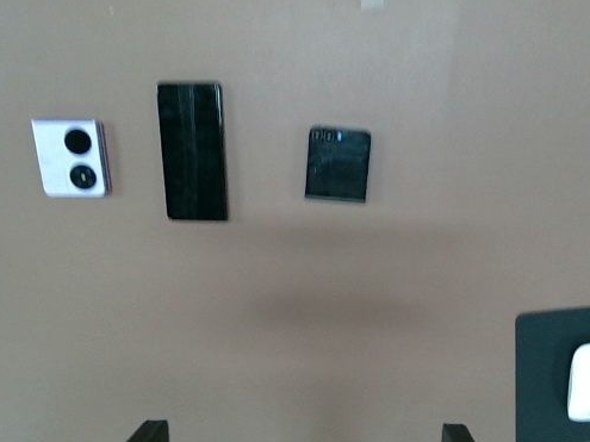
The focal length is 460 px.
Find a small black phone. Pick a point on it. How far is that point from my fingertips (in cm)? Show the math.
Where the fingertips would meet: at (307, 433), depth ~ 16.4 cm
Small black phone: at (339, 149), depth ~ 51.9 cm
Forward = object depth - fingertip depth = 51.9 - 16.4 = 35.5 cm
Right of the fingertips ~ 1.3 cm
Down from the fingertips ~ -18.5 cm
Straight-line distance = sqrt(forward**2 + right**2 + down**2) = sqrt(35.5**2 + 1.3**2 + (-18.5)**2) = 40.1 cm
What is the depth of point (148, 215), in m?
0.559
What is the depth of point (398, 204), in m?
0.544
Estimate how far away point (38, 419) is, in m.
0.649
